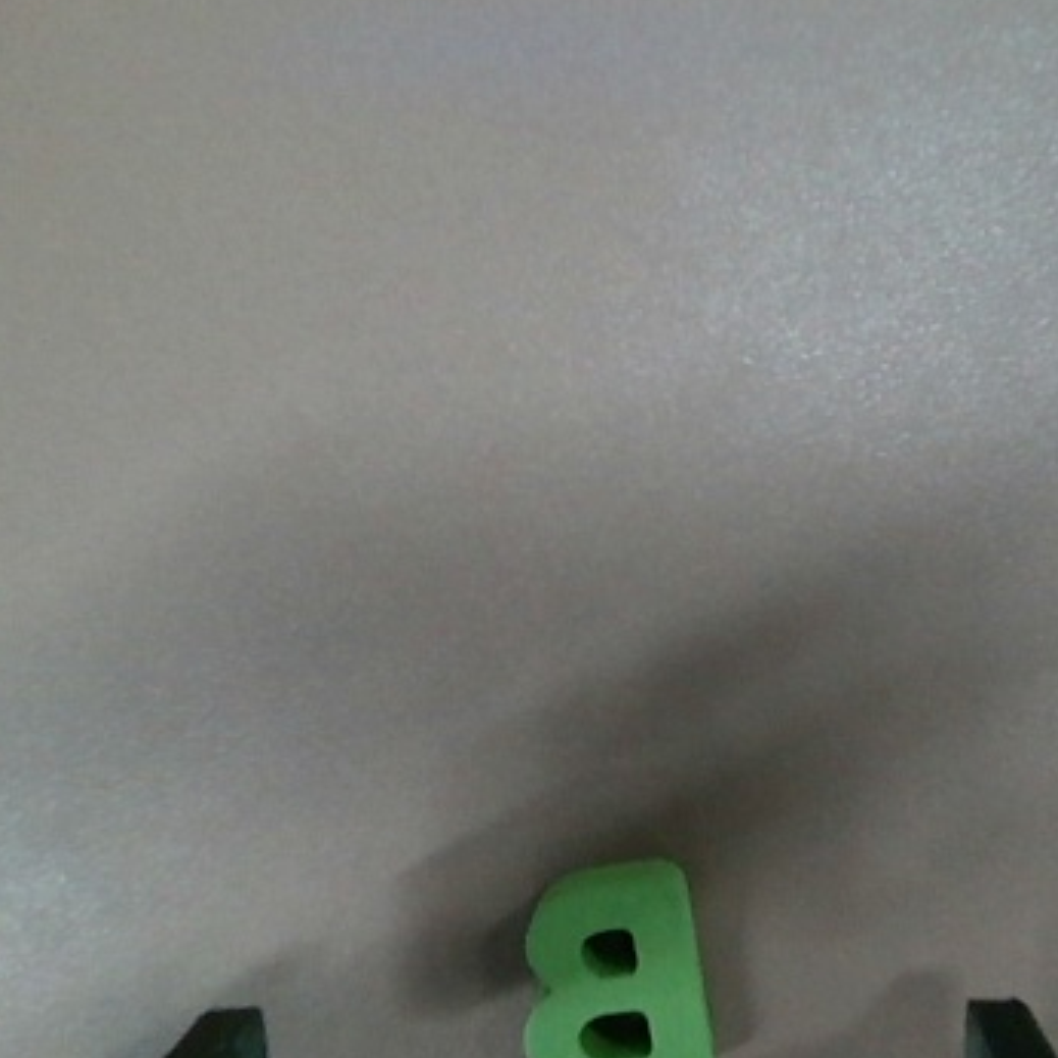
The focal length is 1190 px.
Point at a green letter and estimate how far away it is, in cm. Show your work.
Location: (619, 1028)
Opposite edges: (542, 999), (702, 974)
Size in pixels = √((702 - 542)² + (999 - 974)²) = 162 px
Actual size ≈ 2.2 cm
Depth = focal length · actual size / size in pixels = 1190 · 2.2 / 162 = 16.2 cm
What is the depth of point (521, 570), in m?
0.159
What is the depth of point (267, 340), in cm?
15.8
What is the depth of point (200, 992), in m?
0.167
